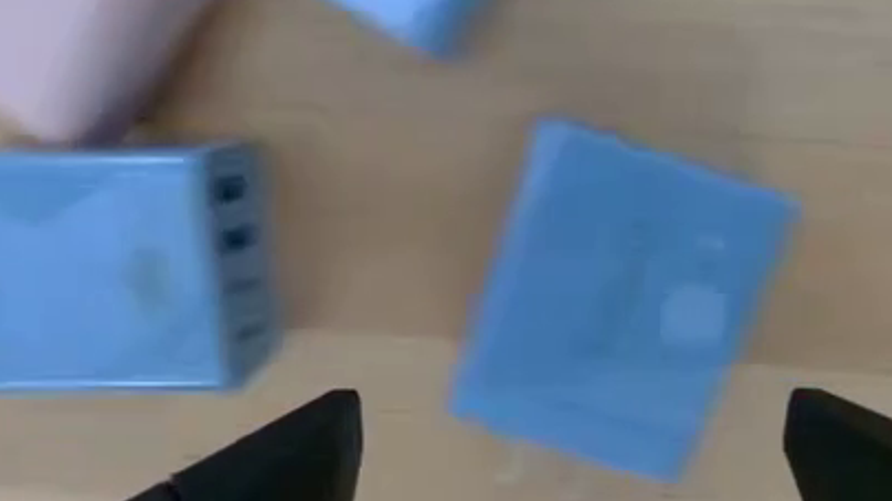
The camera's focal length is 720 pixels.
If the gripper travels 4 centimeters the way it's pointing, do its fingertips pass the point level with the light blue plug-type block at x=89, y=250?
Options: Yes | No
Yes
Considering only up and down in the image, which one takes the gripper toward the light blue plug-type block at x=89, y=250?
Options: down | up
up
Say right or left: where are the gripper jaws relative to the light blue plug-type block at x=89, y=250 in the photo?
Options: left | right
right
